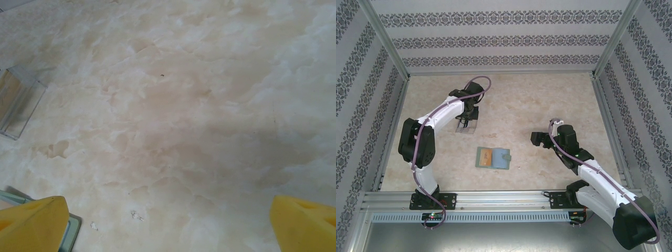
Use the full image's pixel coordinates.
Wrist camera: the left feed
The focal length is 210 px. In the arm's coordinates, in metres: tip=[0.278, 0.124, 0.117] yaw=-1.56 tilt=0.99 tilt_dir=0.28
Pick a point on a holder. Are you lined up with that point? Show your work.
Holder: pixel (72, 231)
Going straight down, the gripper lands at: (215, 221)
Error right in the picture ~ -0.156 m
Error up in the picture ~ -0.006 m
Picture right, in the arm's axes = (cos(yaw), sin(yaw)) = (cos(-1.56), sin(-1.56)) = (0.011, -1.000)
Picture up, in the arm's axes = (-sin(yaw), cos(yaw)) = (1.000, 0.011)
Move = error right * picture right + error up * picture up = -0.156 * (0.011, -1.000) + (-0.006) * (1.000, 0.011) = (-0.008, 0.156) m
New position = tip + move = (0.278, 0.124) + (-0.008, 0.156) = (0.270, 0.280) m
Length of the move = sqrt((-0.008)**2 + 0.156**2) = 0.156 m
Lined up (within 0.02 m)? 0.156 >= 0.02, so no
